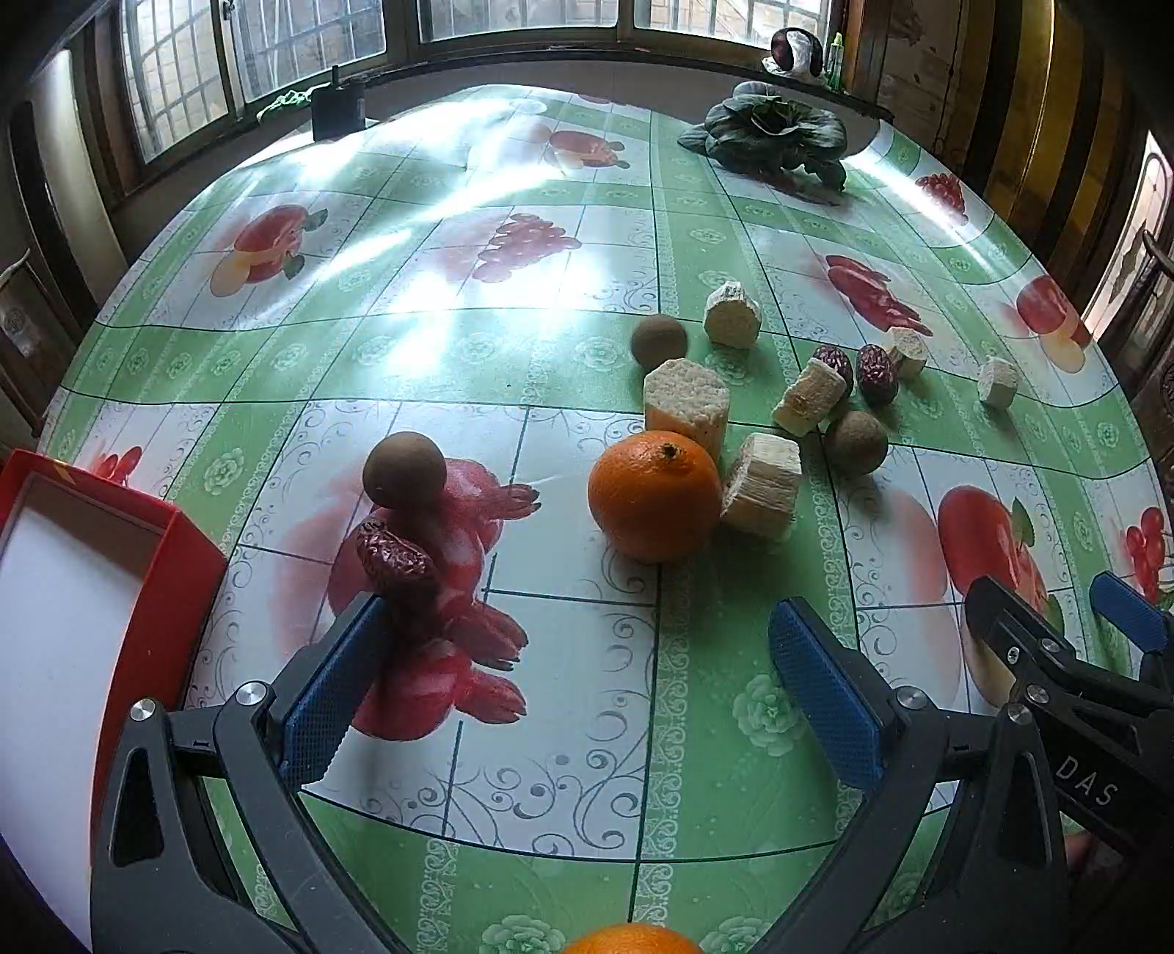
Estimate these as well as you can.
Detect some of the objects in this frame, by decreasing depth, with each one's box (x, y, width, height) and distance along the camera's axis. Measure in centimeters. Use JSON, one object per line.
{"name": "green leafy vegetable", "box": [678, 92, 169, 98], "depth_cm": 31.7}
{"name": "white chunky cube", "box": [704, 282, 58, 67], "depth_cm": 16.8}
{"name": "white chunky cube", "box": [886, 327, 43, 53], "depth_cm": 16.7}
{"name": "brown round ball", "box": [630, 314, 58, 59], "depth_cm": 15.5}
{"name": "white chunky cube", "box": [772, 357, 75, 80], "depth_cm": 13.4}
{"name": "brown round ball", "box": [823, 410, 66, 67], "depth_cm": 13.0}
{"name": "white chunky cube", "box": [643, 358, 87, 104], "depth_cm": 12.6}
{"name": "brown round ball", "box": [362, 432, 85, 76], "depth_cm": 11.9}
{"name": "white chunky cube", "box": [721, 433, 81, 105], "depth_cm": 11.1}
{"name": "dried red date", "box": [354, 517, 83, 78], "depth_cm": 10.9}
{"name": "orange fruit", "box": [588, 431, 134, 133], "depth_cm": 10.5}

